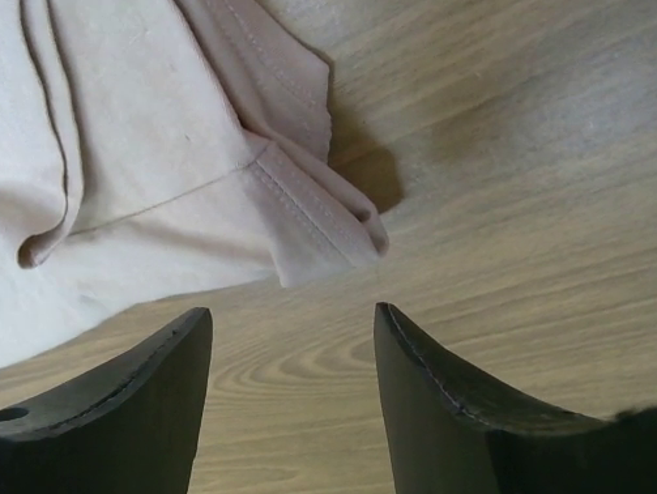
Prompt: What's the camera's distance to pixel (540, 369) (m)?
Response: 0.224

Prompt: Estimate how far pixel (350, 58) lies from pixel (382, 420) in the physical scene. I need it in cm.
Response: 18.0

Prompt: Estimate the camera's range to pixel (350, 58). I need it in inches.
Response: 7.0

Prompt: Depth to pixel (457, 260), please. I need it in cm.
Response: 20.7

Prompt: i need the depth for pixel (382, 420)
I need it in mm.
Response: 268

